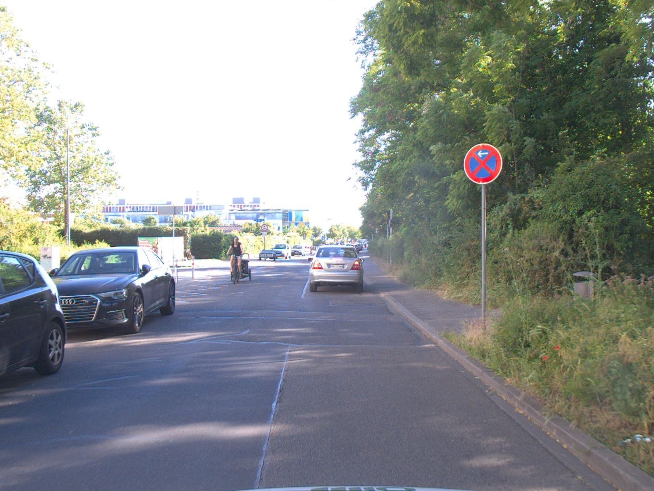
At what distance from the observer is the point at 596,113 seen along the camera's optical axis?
804 inches

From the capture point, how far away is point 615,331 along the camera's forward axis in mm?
6311

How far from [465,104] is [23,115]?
2643cm

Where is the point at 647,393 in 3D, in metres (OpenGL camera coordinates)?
(2.48, -1.09, -5.11)

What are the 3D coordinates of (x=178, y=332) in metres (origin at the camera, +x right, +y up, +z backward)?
(-2.57, -1.43, -11.50)

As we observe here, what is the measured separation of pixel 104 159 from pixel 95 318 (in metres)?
39.1

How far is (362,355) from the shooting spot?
30.0 ft

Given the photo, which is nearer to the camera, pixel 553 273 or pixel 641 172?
pixel 553 273

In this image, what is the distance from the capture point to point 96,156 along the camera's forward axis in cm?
4902

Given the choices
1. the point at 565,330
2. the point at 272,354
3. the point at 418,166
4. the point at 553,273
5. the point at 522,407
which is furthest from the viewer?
the point at 418,166

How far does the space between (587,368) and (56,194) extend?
158ft

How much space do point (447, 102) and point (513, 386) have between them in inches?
486

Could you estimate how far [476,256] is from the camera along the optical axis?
55.2ft

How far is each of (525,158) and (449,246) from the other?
414 cm

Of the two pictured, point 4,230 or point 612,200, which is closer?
point 612,200

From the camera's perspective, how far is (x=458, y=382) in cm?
739

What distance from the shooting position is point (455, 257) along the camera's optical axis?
716 inches

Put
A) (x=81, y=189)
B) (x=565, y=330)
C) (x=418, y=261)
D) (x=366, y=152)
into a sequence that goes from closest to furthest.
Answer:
(x=565, y=330) < (x=418, y=261) < (x=366, y=152) < (x=81, y=189)

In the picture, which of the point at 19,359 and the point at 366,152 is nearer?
the point at 19,359

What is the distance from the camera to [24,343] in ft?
23.5

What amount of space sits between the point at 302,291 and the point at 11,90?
24.6 m

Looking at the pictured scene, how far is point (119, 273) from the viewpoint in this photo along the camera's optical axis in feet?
38.9

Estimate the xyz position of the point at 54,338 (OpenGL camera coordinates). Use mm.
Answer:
(-3295, -1072, -7996)
